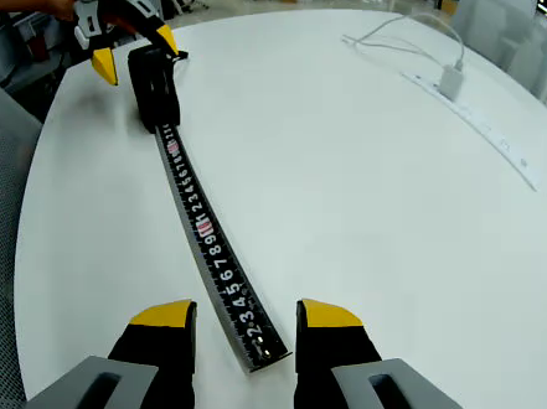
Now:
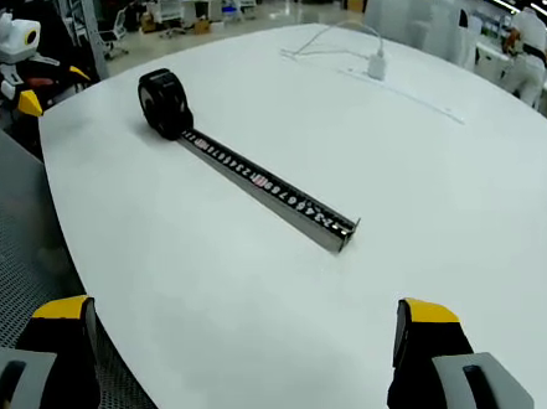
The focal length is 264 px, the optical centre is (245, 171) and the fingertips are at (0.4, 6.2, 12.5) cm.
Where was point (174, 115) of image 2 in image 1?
[157, 105]
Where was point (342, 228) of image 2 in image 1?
[267, 346]
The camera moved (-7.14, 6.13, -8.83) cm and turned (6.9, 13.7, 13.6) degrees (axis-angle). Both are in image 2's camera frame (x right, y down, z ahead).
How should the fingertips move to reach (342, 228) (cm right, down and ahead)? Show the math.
Same point in image 1: (267, 346)
Lens distortion: too large to triangulate
Depth ≈ 20.1 cm
Right of the camera ≈ 7.9 cm
Down from the camera ≈ 4.7 cm
From the fingertips = (right, down, depth) - fingertips = (7.9, 4.7, 20.1) - (0.4, 6.2, 12.5) = (7.5, -1.5, 7.6) cm
Would closing now pinch that exact spot? no
